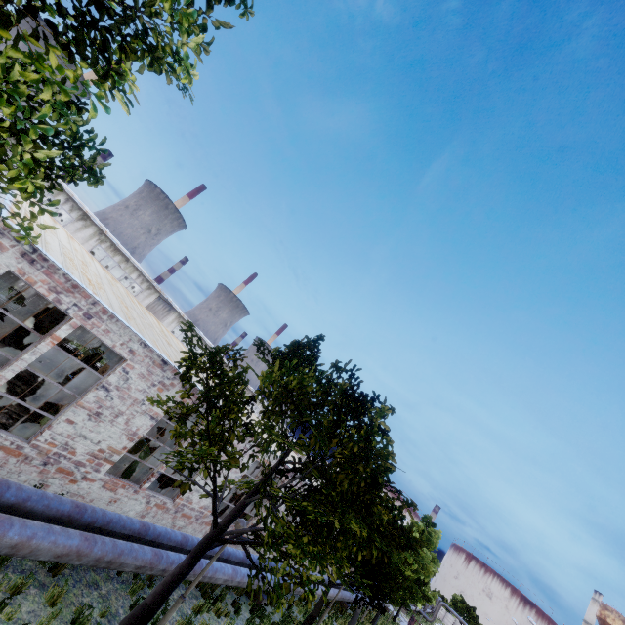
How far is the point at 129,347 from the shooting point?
9.45 m

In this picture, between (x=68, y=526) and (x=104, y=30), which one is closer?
(x=104, y=30)

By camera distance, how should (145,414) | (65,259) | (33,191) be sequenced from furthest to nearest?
(145,414), (65,259), (33,191)

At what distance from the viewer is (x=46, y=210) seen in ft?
15.4

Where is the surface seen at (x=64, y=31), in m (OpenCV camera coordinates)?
(-2.68, -3.04, 3.39)

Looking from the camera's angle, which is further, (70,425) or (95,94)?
(70,425)

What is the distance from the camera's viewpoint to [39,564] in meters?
7.32

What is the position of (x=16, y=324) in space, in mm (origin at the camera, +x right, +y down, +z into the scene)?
(-16138, 665, 17016)

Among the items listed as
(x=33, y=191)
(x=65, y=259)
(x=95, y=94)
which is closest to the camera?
(x=95, y=94)

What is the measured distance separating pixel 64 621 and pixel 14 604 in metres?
1.16

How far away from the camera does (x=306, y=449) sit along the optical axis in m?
6.50

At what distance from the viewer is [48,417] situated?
8.99 meters

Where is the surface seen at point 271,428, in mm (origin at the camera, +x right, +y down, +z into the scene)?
(-942, 2691, 7266)

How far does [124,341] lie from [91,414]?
7.91 feet

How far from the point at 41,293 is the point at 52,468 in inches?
208

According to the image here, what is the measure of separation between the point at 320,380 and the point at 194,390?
6094mm

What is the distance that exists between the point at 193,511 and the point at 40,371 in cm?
1063

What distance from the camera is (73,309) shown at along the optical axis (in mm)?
8148

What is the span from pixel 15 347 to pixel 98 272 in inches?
361

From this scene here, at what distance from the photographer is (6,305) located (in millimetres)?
16469

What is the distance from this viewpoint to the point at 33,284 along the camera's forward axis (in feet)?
24.4

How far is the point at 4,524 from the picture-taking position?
19.0 feet

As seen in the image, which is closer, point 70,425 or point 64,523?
point 64,523
